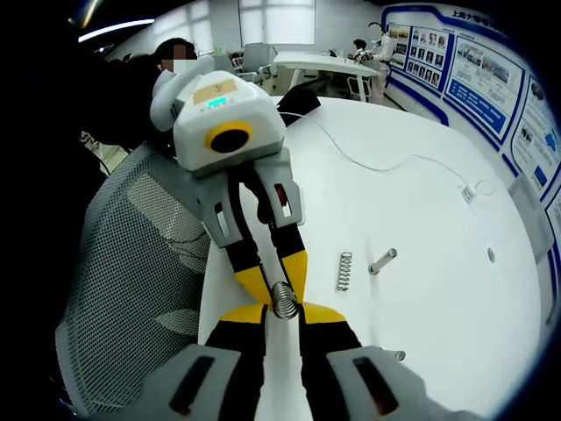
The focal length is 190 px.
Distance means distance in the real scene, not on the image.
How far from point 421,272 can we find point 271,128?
0.286m

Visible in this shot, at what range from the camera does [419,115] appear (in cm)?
211.8

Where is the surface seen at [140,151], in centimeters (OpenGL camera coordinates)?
(-18.8, 8.6, -17.8)

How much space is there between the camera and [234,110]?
0.080 m

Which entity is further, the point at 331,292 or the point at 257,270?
the point at 331,292

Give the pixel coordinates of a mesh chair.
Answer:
(132, 264)

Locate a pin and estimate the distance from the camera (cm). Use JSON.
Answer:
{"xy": [383, 260], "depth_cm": 19.5}

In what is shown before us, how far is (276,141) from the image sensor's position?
12.1 cm

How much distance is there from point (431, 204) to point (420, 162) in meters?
0.151

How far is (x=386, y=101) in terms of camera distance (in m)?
2.733

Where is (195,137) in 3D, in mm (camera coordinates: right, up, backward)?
(-47, 42, -84)

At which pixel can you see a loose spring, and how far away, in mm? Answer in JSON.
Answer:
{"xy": [344, 271], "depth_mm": 230}

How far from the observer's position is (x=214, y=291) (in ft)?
0.713

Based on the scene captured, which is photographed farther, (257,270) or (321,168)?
(321,168)

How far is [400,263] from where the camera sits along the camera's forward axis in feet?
0.760

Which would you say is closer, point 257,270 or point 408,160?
point 257,270

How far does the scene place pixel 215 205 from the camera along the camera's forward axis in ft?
0.447

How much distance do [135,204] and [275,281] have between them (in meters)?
0.278

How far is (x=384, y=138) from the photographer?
431 millimetres

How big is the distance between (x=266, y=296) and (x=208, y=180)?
103mm
